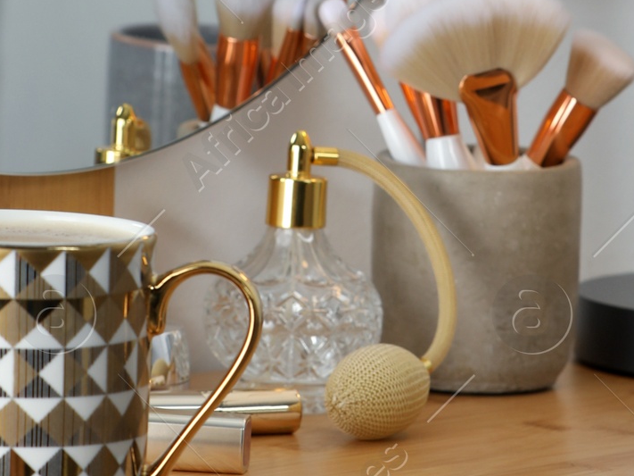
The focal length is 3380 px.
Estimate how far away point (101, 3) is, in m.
1.181
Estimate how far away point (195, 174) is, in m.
1.272
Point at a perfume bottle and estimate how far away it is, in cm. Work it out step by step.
Location: (298, 291)
Edges: (298, 135), (304, 406)
Apparent size = sqrt((304 - 298)**2 + (406 - 135)**2) = 271 px
Physical size ~ 9.7 cm
Distance from the camera = focal length * physical size / apparent size = 3380 * 9.7 / 271 = 121.0 cm
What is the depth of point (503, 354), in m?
1.228
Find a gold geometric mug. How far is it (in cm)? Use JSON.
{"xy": [24, 374], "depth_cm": 95.8}
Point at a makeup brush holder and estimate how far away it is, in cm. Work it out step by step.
Location: (489, 274)
Edges: (480, 173), (497, 394)
Apparent size = sqrt((497 - 480)**2 + (394 - 173)**2) = 222 px
Physical size ~ 8.0 cm
Distance from the camera = focal length * physical size / apparent size = 3380 * 8.0 / 222 = 121.8 cm
